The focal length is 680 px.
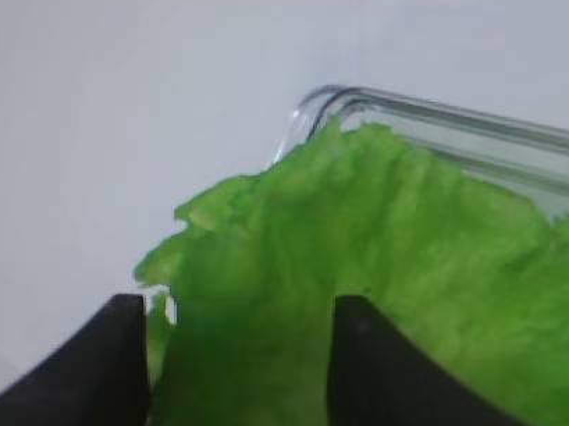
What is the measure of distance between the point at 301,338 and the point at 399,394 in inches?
1.94

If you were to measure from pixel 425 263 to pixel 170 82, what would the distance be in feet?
0.541

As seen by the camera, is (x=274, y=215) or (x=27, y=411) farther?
(x=274, y=215)

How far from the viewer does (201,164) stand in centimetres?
25.9

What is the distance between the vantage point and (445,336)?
153 millimetres

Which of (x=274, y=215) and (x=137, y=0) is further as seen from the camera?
(x=137, y=0)

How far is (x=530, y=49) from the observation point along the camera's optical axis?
20.7cm

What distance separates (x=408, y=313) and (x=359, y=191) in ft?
0.100

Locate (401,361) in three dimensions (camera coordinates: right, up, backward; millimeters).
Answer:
(16, -20, -93)

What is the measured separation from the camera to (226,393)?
0.122 meters

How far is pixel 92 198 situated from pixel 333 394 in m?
0.195

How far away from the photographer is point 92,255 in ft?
0.901

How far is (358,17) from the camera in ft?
0.798

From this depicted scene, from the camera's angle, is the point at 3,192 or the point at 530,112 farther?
the point at 3,192

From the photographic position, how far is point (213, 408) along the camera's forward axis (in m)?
0.120

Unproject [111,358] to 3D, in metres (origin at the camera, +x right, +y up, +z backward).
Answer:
(-0.024, -0.020, -0.092)

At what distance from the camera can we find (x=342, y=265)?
14.3 cm

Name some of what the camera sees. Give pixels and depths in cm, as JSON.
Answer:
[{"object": "lettuce", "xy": [405, 313], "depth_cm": 15.3}]
